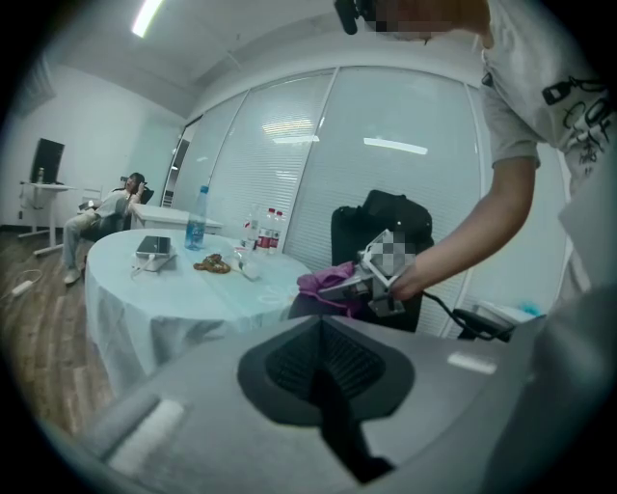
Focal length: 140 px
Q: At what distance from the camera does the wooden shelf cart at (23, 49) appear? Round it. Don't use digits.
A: Not in this picture.
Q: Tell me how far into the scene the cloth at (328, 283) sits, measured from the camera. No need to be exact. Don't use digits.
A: Three hundred five millimetres.
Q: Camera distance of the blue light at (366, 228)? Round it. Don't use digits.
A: Can't see any blue light.
